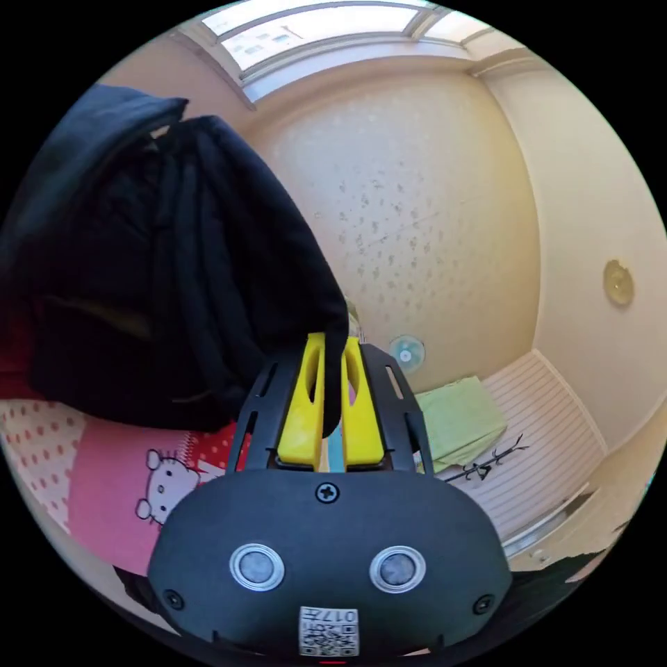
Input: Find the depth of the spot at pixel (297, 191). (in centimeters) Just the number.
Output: 118.8
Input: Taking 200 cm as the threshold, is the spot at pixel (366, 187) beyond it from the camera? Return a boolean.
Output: false
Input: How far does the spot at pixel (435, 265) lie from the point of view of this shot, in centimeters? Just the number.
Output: 154.9
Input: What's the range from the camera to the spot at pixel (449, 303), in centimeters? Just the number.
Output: 176.1
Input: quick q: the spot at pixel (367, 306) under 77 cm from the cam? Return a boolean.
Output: false
